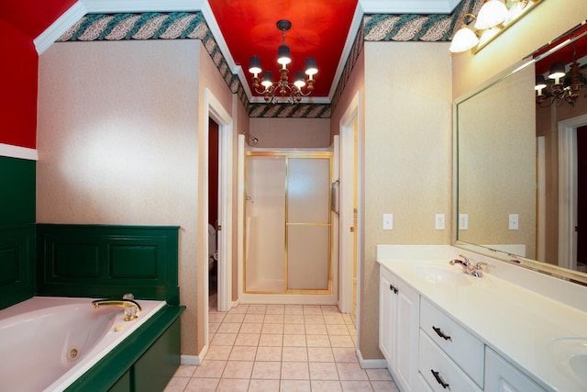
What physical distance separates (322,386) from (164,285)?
1.36 metres

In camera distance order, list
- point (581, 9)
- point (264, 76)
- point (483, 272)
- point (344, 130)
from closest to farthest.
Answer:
point (581, 9) → point (483, 272) → point (264, 76) → point (344, 130)

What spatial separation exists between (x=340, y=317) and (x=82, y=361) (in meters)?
2.26

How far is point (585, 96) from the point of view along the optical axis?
1.03 meters

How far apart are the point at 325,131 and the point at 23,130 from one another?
3193 millimetres

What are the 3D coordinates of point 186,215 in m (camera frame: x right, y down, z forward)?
(-0.83, 0.15, 1.92)

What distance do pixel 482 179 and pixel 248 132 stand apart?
285 cm

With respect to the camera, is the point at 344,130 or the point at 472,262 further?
the point at 344,130

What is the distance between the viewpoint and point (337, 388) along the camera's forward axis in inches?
66.9

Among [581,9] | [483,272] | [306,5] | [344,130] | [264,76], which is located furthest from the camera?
[344,130]

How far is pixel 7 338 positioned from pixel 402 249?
8.57ft

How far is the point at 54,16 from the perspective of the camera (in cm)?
188

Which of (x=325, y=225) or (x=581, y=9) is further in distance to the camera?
(x=325, y=225)

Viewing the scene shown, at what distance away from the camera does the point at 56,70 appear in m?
1.97

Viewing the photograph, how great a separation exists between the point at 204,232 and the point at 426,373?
1731 millimetres

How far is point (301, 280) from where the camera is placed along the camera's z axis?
319 cm

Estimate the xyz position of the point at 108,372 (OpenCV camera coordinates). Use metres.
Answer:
(-0.89, 0.85, 1.20)

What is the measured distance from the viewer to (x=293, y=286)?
125 inches

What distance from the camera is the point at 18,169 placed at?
1.84 metres

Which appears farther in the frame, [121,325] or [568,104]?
[121,325]

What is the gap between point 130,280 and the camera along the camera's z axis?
1.94m

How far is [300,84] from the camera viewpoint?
2.21 metres

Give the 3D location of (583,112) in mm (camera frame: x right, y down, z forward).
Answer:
(1229, -353, 1050)
